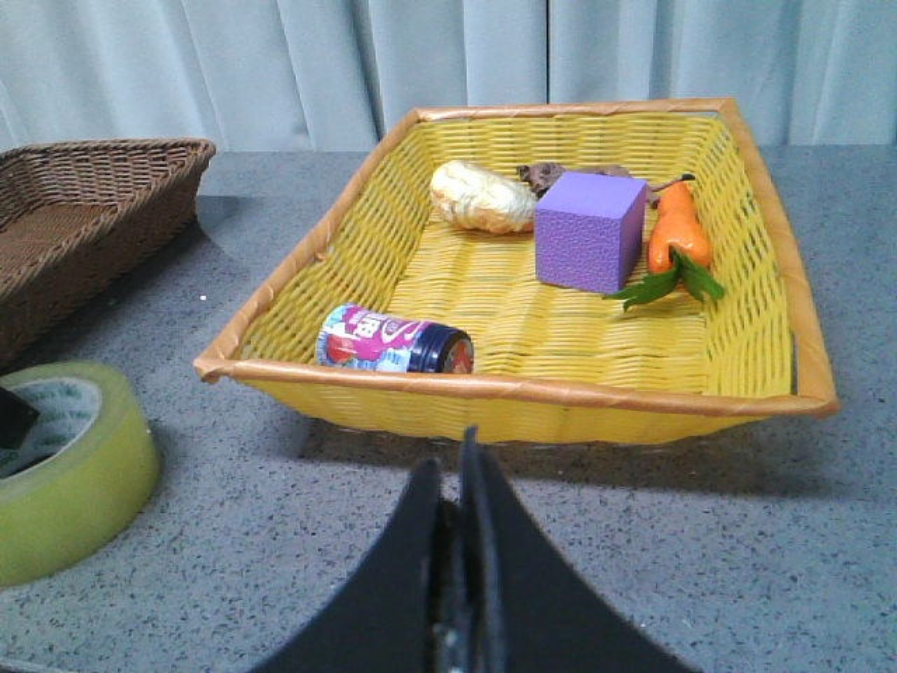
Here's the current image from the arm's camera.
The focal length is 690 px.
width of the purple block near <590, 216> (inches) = 2.9
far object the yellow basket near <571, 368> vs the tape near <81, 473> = yellow basket
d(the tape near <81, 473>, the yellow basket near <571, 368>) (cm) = 26.2
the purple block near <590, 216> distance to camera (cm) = 44.4
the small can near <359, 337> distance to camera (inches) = 14.6
